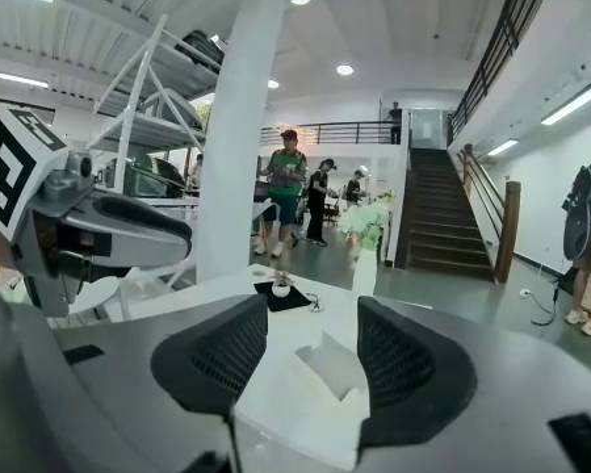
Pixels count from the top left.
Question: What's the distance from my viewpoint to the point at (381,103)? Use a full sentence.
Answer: Along the camera's viewing axis, the point at (381,103) is 520.8 centimetres out.

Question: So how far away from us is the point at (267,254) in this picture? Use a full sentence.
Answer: From the lens, the point at (267,254) is about 266.8 centimetres away.

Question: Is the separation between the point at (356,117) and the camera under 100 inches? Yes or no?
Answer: no

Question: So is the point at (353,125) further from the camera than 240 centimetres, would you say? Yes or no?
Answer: yes

